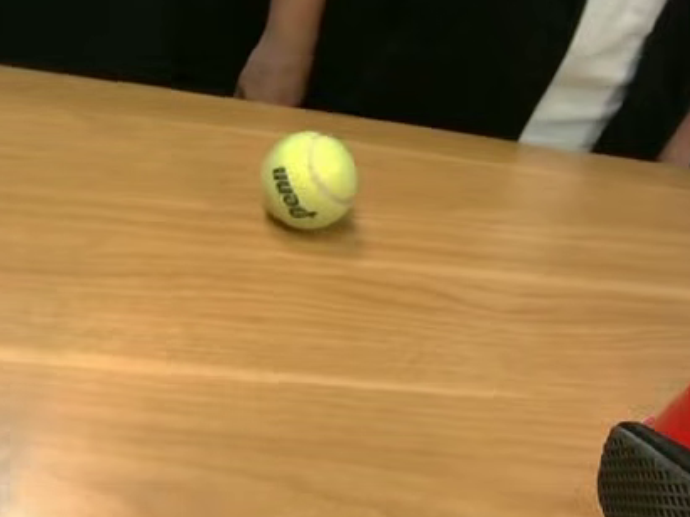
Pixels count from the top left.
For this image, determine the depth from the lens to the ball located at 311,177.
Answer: 41.2 centimeters
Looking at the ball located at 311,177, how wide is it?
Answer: 6.1 centimeters
